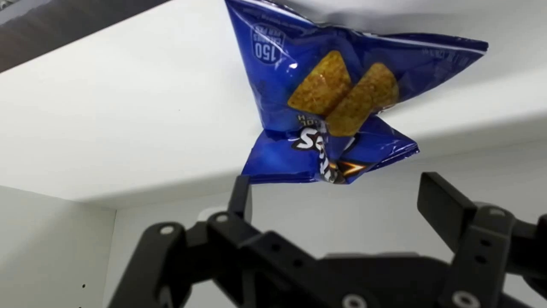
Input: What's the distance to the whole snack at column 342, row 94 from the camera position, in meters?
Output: Its depth is about 0.166 meters.
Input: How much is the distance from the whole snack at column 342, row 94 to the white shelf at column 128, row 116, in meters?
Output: Around 0.184 meters.
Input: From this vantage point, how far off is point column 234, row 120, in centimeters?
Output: Around 27.4 centimeters.
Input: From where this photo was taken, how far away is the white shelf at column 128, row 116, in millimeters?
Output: 261 millimeters, roughly.
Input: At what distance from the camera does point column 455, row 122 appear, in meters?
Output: Approximately 0.299 meters.
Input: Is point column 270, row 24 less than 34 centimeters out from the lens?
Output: Yes.
